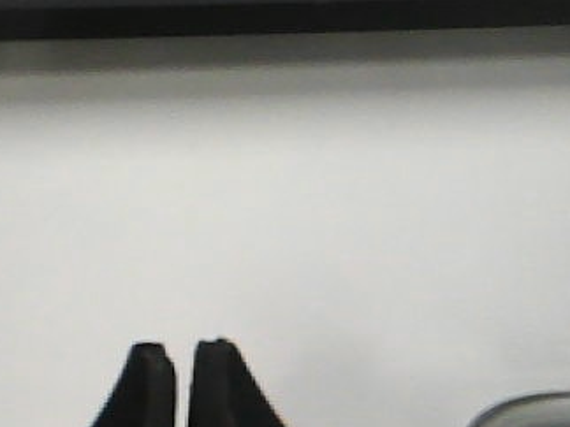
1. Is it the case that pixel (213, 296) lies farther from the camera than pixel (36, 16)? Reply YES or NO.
YES
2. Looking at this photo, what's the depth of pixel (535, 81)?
Its depth is about 0.564 meters.
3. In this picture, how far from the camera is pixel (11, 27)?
That's 0.418 meters.
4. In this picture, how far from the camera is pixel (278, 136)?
It's roughly 0.536 meters from the lens.
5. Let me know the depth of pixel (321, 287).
0.576 meters.
